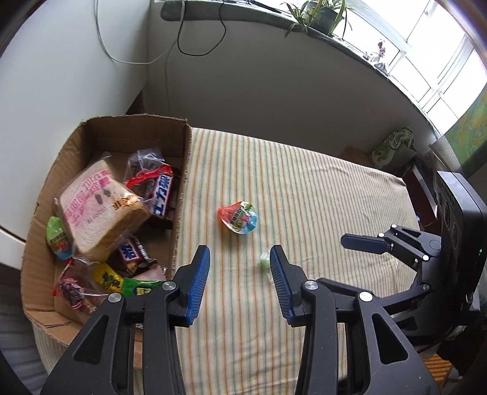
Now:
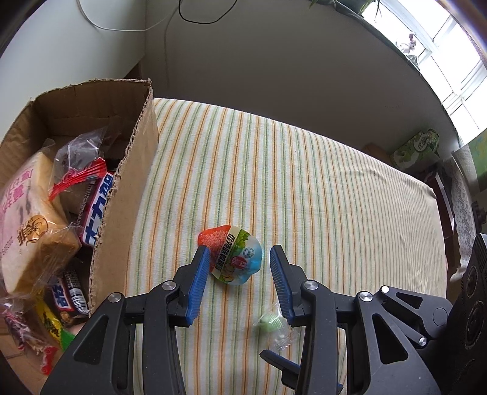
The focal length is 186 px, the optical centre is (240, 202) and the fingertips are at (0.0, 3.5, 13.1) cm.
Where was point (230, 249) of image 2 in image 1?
[240, 212]
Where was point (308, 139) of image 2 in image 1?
[283, 150]
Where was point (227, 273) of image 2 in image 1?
[238, 225]
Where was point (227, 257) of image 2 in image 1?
[238, 216]
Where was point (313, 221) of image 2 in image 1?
[289, 202]
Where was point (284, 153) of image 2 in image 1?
[267, 161]
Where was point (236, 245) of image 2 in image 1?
[244, 210]
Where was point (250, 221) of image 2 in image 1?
[249, 201]
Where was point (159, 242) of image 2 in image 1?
[195, 216]
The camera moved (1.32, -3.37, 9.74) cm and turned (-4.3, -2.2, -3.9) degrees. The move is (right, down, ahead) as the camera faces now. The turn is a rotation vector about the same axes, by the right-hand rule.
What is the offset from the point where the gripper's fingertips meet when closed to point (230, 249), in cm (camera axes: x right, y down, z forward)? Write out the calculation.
Match in image 1: (240, 212)
Lens distortion: small
Corrected for the turn = (240, 212) rotated by (4.3, 2.2, 3.9) degrees = (247, 198)
Shift in y = 198 - 249 = -51 px
Pixels from centre = 198 - 202 = -4 px
Depth = (focal length * move down - pixels from centre * move ahead) / shift = (186 * (-3.37) - (-4) * 9.74) / (-51) = (-626.82 - (-38.96)) / (-51) = -587.86 / (-51) = 11.5 cm
Right of the camera = (x - centre x) * depth / focal length = (230 - 240) * 11.5 / 186 = -0.6 cm
Down from the camera = (y - centre y) * depth / focal length = (249 - 202) * 11.5 / 186 = 2.9 cm
From the fingertips = (right, down, depth) - fingertips = (-0.6, 2.9, 11.5) - (0.0, 3.5, 13.1) = (-0.6, -0.6, -1.6) cm
Would closing now pinch that exact spot? yes
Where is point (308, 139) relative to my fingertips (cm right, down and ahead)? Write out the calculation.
Match in image 1: (283, 150)
Lens distortion: too large to triangulate
Estimated depth ≈ 20.3 cm
Right of the camera ≈ 8.2 cm
Down from the camera ≈ -7.5 cm
From the fingertips = (right, down, depth) - fingertips = (8.2, -7.5, 20.3) - (0.0, 3.5, 13.1) = (8.2, -11.0, 7.2) cm
Would closing now pinch that exact spot? no
